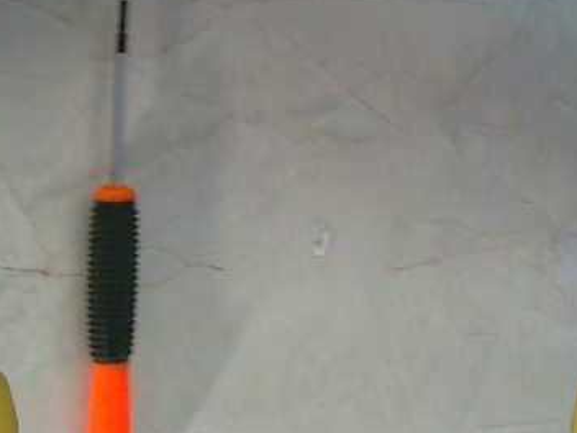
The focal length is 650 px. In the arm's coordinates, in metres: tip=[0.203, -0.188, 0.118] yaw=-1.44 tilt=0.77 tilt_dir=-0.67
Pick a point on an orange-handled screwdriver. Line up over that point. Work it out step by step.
Orange-handled screwdriver: pixel (110, 360)
Where the gripper would land: (93, 316)
Gap right in the image ≈ 0.004 m
Gap up in the image ≈ -0.012 m
Image right, in the arm's axes = (cos(yaw), sin(yaw)) = (cos(-1.44), sin(-1.44)) = (0.130, -0.991)
Image up, in the arm's axes = (-sin(yaw), cos(yaw)) = (0.991, 0.130)
Move = gap right * image right + gap up * image up = 0.004 * (0.130, -0.991) + (-0.012) * (0.991, 0.130) = (-0.011, -0.006) m
Target = tip + move = (0.203, -0.188) + (-0.011, -0.006) = (0.192, -0.194) m
Distance to move = sqrt((-0.011)^2 + (-0.006)^2) = 0.013 m
Lined up already (within 0.02 m)? 0.013 < 0.02, so yes
